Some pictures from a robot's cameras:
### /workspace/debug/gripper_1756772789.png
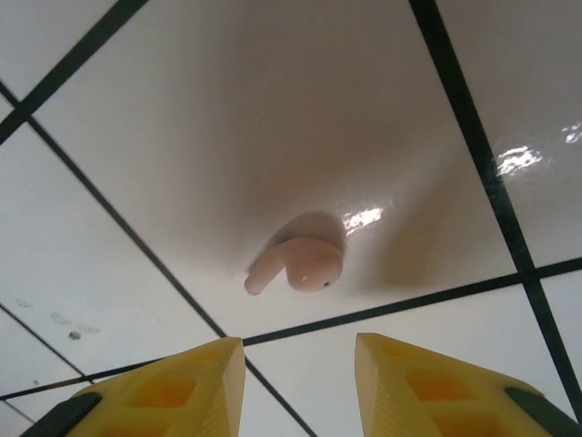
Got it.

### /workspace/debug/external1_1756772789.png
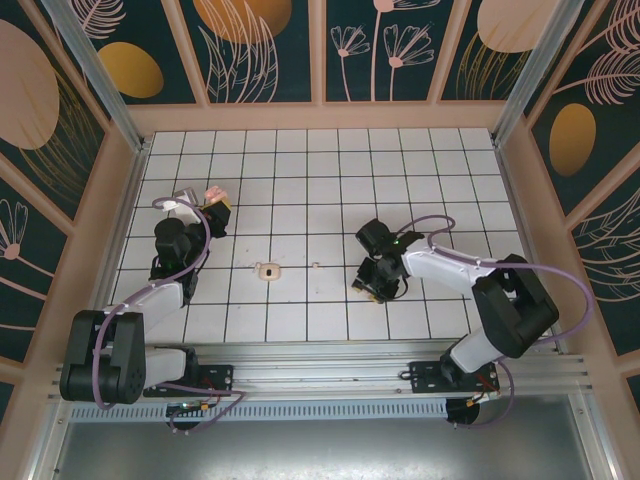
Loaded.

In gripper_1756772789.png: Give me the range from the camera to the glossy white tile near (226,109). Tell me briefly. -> Roughly 8.4 cm from the viewpoint.
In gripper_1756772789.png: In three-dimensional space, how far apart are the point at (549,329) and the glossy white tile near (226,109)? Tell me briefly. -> 10.2 cm
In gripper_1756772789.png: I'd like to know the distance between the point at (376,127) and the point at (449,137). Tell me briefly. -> ~1.5 cm
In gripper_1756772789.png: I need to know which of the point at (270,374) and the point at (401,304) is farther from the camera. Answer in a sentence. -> That would be the point at (270,374).
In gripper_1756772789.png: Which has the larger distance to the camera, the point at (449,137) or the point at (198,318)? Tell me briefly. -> The point at (198,318), I'd say.
